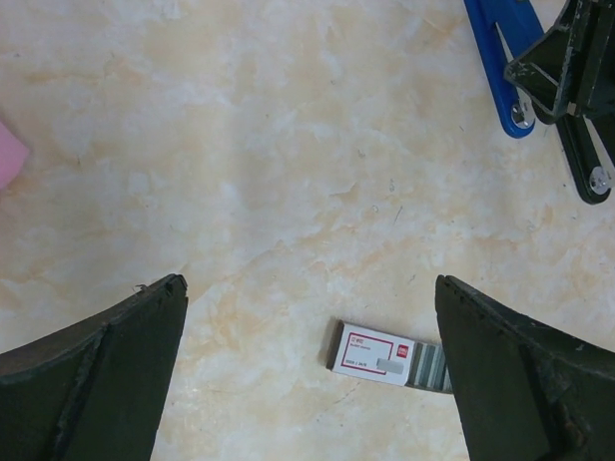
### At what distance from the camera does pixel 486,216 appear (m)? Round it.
0.40 meters

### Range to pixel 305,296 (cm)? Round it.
34 centimeters

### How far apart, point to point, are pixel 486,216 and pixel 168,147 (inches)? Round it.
11 inches

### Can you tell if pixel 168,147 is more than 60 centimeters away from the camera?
no

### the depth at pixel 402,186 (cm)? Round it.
37 centimeters

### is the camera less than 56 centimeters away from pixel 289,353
yes

